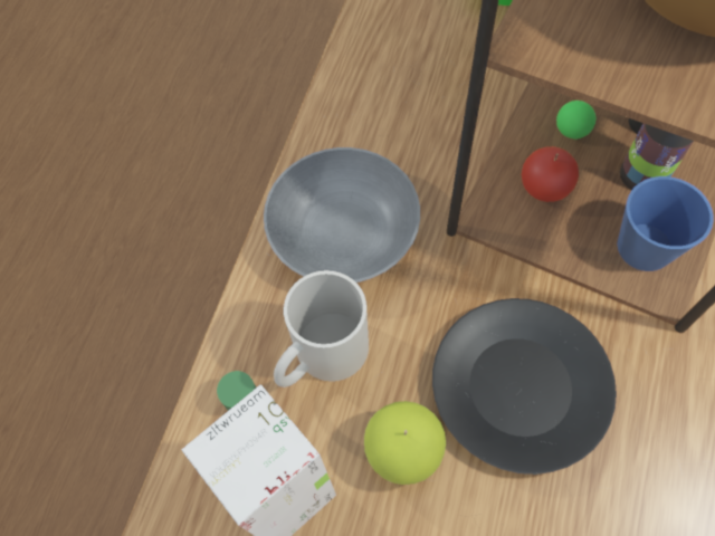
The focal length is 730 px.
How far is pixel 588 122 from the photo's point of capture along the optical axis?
820 mm

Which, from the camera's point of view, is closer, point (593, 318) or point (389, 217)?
point (593, 318)

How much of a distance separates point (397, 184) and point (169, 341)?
1.11 metres

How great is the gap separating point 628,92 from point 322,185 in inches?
14.94

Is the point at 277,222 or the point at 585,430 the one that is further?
the point at 277,222

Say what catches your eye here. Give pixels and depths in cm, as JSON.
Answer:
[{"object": "cup", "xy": [663, 222], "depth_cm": 78.5}, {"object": "box", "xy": [261, 467], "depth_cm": 51.9}, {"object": "cylinder", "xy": [235, 388], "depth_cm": 71.3}, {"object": "plate", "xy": [524, 385], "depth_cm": 73.3}]

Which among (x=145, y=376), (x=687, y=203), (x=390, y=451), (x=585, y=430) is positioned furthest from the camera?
(x=145, y=376)

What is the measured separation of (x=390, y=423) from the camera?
0.66m

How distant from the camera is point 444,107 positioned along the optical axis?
890mm

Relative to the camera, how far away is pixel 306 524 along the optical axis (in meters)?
0.69

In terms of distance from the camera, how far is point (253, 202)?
1.93 meters

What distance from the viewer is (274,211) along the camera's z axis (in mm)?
801

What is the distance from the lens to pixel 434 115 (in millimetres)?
886

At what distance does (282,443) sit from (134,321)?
136.2cm

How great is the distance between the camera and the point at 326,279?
2.284ft

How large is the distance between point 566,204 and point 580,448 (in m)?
0.27

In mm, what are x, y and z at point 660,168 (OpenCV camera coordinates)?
(318, -105, 770)

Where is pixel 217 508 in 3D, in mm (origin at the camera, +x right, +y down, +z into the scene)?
(-135, 231, 696)
